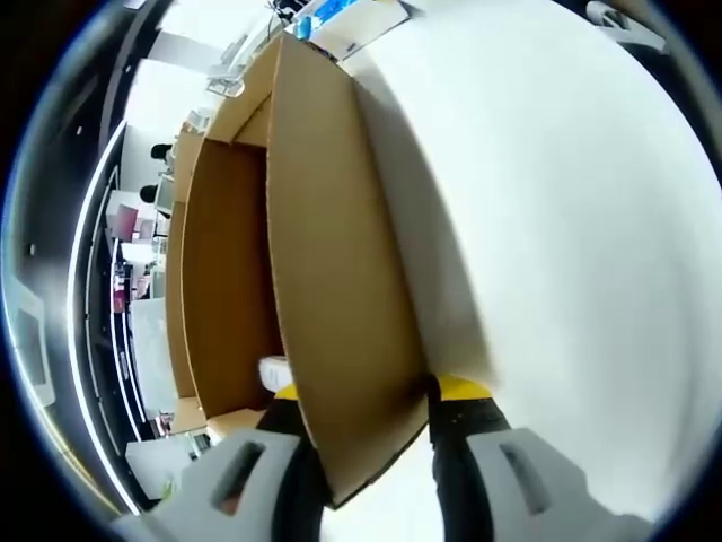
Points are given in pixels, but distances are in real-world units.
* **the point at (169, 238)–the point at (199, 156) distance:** 16.2 centimetres
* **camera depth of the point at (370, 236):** 11.9 centimetres
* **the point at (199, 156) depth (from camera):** 18.3 centimetres
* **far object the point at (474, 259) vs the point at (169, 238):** The point at (169, 238)
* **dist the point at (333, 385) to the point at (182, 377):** 30.9 centimetres
